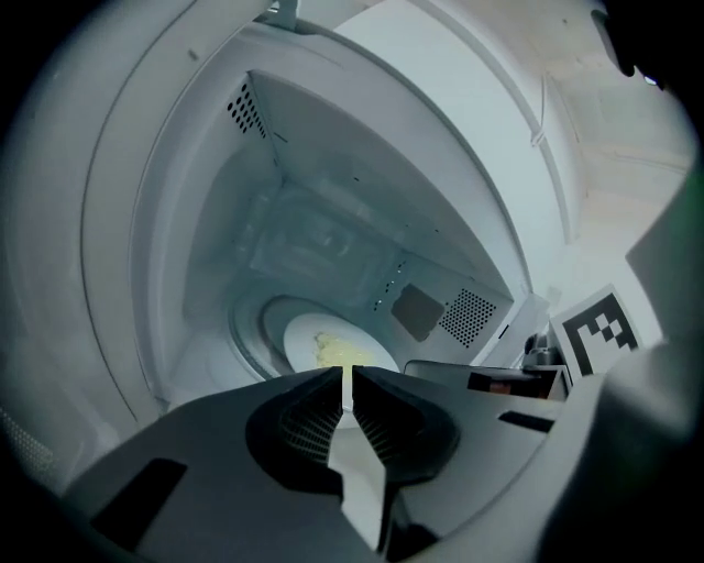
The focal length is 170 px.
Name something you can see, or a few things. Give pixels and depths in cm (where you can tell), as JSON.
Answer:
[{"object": "plate", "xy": [305, 337]}, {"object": "round turntable", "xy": [252, 329], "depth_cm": 16.1}]

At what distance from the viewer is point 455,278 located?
0.762ft

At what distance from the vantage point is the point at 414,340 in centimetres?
25.6

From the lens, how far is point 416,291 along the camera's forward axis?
29.3cm

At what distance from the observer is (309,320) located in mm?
217

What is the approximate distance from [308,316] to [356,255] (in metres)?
0.18

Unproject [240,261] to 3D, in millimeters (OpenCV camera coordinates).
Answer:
(-184, -38, 246)

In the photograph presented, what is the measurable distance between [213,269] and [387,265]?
12.94 inches

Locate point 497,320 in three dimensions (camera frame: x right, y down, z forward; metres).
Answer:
(0.178, 0.045, 0.161)

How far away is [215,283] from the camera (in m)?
0.16

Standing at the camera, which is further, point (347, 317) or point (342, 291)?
point (342, 291)

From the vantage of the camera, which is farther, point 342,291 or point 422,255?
point 342,291

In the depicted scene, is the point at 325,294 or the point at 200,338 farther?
the point at 325,294

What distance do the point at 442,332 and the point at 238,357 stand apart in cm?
25.4

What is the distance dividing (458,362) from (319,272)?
29.2 centimetres

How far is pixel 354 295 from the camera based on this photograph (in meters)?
0.39

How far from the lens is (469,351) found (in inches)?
7.01

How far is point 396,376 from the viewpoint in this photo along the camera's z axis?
8.6cm
